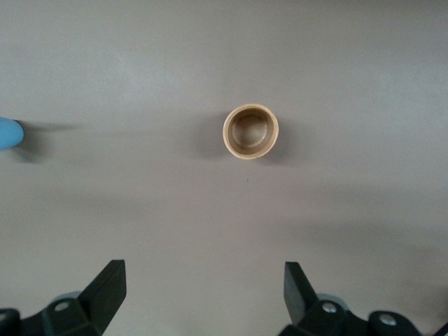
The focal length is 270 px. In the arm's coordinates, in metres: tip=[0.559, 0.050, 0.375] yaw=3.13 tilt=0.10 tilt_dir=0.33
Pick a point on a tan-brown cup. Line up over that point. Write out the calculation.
Tan-brown cup: pixel (250, 125)
Spot straight below the gripper: (236, 170)
Offset right in the image ≈ 0.028 m
Offset up in the image ≈ 0.087 m
Image right, in the arm's axes = (cos(yaw), sin(yaw)) = (cos(3.13), sin(3.13)) = (-1.000, 0.012)
Image up, in the arm's axes = (-sin(yaw), cos(yaw)) = (-0.012, -1.000)
Move = offset right × image right + offset up × image up = 0.028 × (-1.000, 0.012) + 0.087 × (-0.012, -1.000) = (-0.029, -0.087) m
New position = tip + move = (0.559, 0.050) + (-0.029, -0.087) = (0.530, -0.037) m
Distance to move = √((-0.029)² + (-0.087)²) = 0.092 m
Lined up to begin with (within 0.02 m)? 0.092 ≥ 0.02, so no
